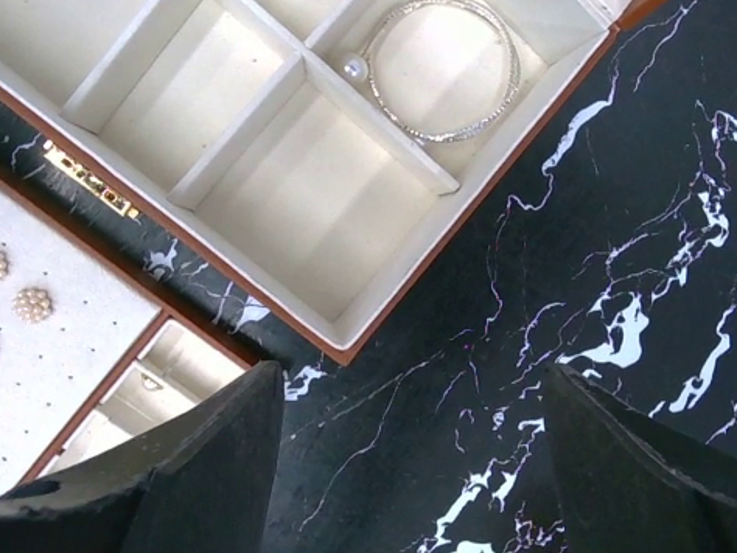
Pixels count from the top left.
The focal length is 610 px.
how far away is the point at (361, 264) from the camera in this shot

Its depth is about 28.8 cm.

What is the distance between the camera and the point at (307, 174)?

The depth is 28.1 cm.

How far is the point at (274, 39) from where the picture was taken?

Around 25.6 cm.

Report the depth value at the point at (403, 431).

The point at (403, 431) sits about 30.4 cm away.

